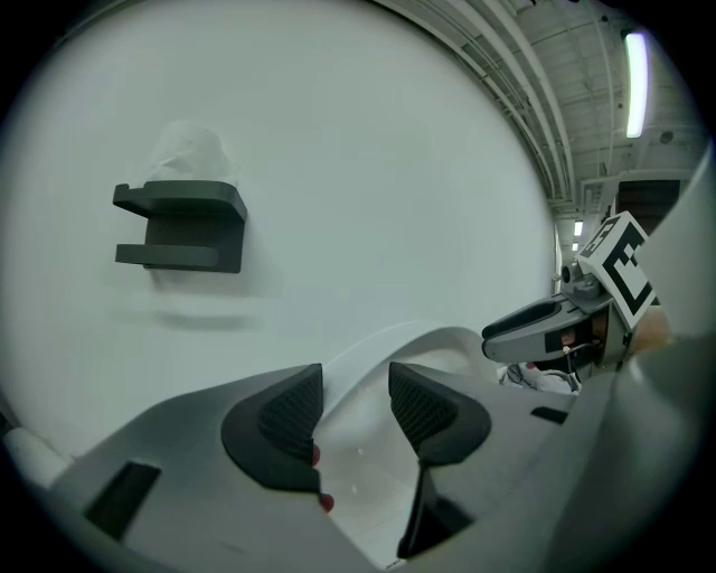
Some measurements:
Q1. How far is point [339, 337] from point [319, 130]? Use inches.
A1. About 15.4 in.

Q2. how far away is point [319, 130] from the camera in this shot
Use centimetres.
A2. About 24.7 cm.

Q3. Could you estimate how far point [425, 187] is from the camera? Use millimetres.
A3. About 364 mm.

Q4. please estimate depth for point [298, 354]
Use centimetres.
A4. About 27.1 cm.

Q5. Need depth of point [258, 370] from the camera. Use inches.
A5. About 9.6 in.

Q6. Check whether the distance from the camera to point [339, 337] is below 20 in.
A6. Yep.

